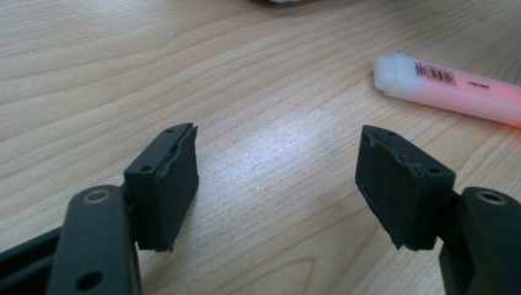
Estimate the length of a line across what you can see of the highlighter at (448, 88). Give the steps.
Real size ≈ 2.3 cm
Edges: (444, 108), (453, 68)
Apparent size = √((453 - 444)² + (108 - 68)²) = 41 px
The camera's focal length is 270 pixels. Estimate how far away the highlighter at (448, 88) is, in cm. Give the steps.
Depth = focal length · real size / apparent size = 270 · 2.3 / 41 = 15.1 cm
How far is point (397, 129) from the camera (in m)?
0.138
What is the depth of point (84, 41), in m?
0.128
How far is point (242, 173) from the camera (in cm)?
11.1
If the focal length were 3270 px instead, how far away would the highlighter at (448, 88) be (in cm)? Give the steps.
Depth = focal length · real size / apparent size = 3270 · 2.3 / 41 = 183.4 cm
